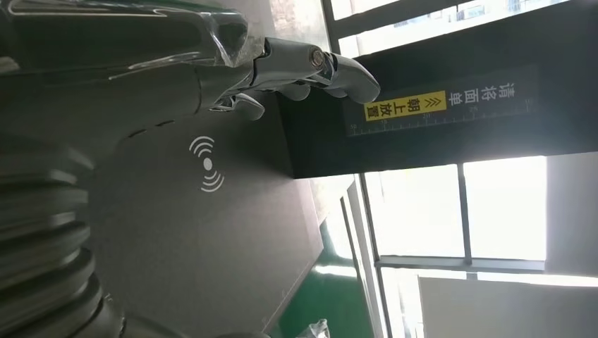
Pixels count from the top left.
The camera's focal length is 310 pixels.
Query: Tell me the distance between the camera and the point at (154, 132). Tell me briefly.
Result: Roughly 19.5 cm.
Query: I'd like to know the distance between the point at (154, 132) and the point at (385, 82). Tell me briefly.
Result: 18.7 cm or so.
Query: For this image, determine the depth of the point at (385, 82). Tell me briefly.
Result: 26.2 cm from the camera.
Query: Is the point at (111, 293) more than 36 cm from where the picture was taken? True or false?
Result: False.
